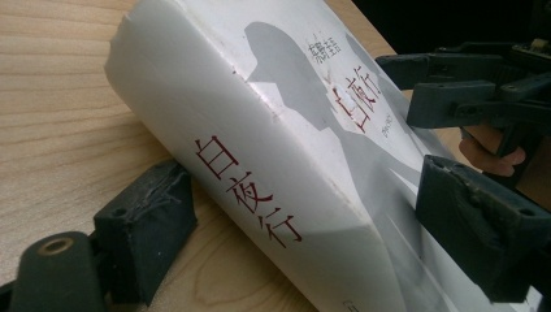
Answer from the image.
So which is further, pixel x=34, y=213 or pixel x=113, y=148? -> pixel x=113, y=148
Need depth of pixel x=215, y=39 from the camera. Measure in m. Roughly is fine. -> 0.06 meters
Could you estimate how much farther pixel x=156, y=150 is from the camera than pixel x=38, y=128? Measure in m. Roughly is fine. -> 0.02 meters
